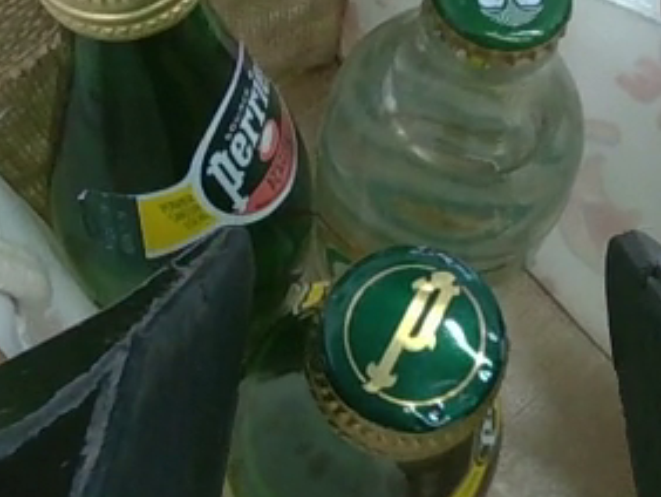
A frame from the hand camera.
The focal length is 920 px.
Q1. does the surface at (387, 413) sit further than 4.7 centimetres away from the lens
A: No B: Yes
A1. B

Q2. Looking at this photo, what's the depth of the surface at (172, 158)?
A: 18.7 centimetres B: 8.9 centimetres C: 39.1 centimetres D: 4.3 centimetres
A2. A

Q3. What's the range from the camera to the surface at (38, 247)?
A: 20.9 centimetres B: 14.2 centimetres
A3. A

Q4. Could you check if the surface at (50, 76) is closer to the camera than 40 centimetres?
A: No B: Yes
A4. B

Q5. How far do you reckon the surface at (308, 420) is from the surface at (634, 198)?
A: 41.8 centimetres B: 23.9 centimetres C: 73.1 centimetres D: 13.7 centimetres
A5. D

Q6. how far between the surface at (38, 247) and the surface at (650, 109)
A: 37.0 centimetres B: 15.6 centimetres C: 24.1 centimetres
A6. B

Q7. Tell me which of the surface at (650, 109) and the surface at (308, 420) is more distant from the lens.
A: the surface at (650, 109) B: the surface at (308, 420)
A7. A

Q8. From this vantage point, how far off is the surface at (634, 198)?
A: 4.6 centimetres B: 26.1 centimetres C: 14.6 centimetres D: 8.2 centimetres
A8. B

